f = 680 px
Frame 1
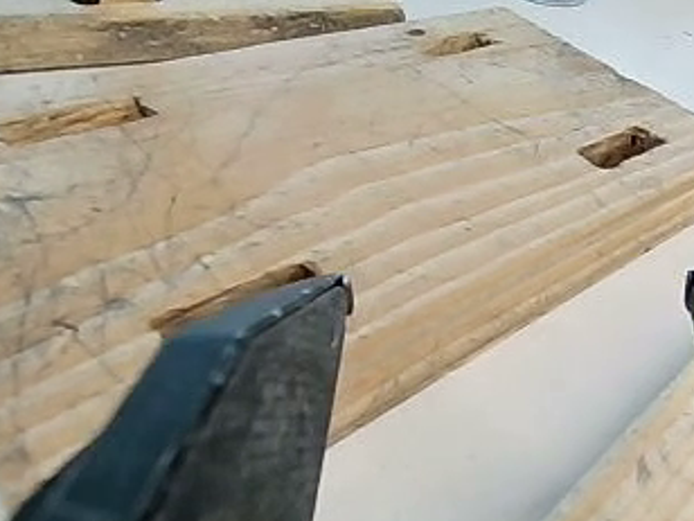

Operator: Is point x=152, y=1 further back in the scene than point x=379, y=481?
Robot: Yes
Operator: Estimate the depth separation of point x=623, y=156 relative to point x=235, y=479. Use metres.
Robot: 0.153
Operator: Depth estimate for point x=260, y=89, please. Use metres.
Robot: 0.226
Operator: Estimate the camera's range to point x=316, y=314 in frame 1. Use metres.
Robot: 0.092
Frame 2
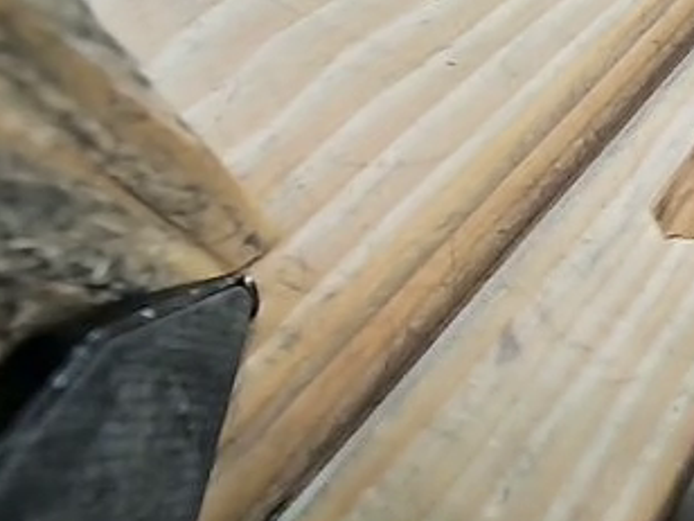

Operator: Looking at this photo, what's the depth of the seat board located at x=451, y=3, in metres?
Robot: 0.130
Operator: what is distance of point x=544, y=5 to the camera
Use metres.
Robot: 0.125
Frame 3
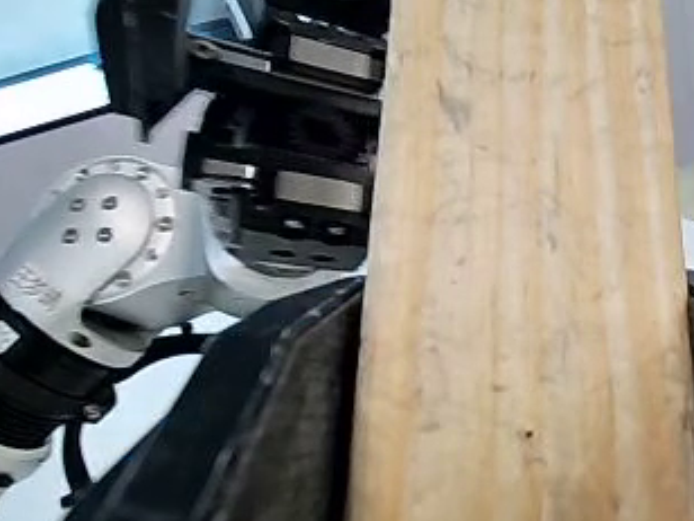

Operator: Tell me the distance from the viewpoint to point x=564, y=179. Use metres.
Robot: 0.083
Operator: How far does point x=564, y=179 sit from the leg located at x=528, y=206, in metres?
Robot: 0.006
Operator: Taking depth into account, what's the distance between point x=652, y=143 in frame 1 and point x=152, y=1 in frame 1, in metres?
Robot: 0.198
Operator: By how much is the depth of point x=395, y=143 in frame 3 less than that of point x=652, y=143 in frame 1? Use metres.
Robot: 0.130
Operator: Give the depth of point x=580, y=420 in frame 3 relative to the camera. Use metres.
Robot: 0.071
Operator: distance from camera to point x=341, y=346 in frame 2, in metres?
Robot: 0.104
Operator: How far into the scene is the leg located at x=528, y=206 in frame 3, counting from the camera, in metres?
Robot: 0.082
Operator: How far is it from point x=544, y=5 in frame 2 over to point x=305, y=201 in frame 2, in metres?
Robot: 0.059
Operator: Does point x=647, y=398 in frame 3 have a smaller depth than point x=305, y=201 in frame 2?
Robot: Yes
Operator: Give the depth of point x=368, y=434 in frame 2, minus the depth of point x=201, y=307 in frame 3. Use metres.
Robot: -0.214
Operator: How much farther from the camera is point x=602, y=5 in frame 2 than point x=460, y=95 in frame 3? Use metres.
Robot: 0.033
